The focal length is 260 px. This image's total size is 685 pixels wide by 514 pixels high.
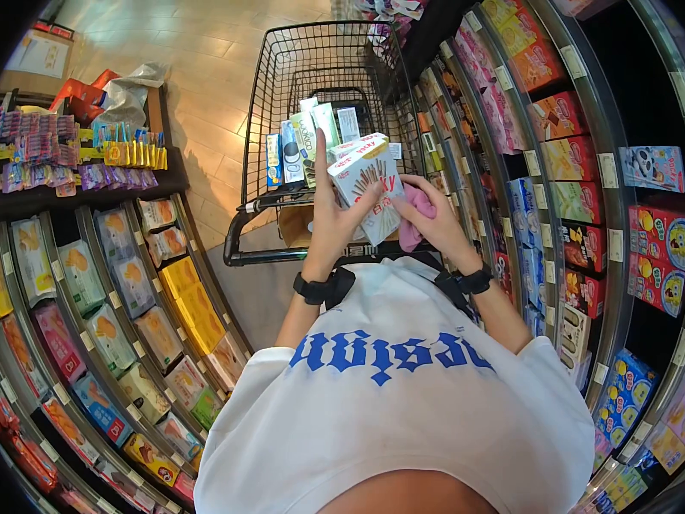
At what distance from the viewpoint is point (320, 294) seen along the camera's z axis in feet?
1.245

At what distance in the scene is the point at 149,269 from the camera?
0.996 metres

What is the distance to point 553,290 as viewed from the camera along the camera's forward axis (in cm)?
55.8

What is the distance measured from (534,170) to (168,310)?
4.958ft

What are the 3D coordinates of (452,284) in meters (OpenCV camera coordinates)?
(0.184, 0.046, 0.413)

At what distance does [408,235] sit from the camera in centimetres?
41.6

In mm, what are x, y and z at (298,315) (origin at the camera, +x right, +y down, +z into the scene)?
(-65, 85, 376)

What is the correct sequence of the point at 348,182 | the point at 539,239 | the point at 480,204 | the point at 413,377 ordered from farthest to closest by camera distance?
the point at 480,204 → the point at 539,239 → the point at 348,182 → the point at 413,377

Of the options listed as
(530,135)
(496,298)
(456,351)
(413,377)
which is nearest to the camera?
(413,377)

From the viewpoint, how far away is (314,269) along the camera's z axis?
0.364m

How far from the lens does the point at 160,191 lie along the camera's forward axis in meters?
1.158

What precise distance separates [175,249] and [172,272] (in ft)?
0.489

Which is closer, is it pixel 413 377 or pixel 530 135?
pixel 413 377

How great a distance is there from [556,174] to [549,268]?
26.4 centimetres

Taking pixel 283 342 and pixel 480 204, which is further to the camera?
pixel 480 204

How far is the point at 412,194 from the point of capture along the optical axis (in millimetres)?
371

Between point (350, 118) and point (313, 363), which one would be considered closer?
point (313, 363)

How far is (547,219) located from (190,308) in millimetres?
1540

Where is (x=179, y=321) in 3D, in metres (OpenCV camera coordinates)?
(-0.821, 0.312, 1.104)

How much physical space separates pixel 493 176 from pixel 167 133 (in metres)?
1.755

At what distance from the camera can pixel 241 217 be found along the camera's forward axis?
22.06 inches

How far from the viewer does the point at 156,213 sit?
3.695 ft

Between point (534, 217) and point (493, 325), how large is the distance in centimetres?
41.1
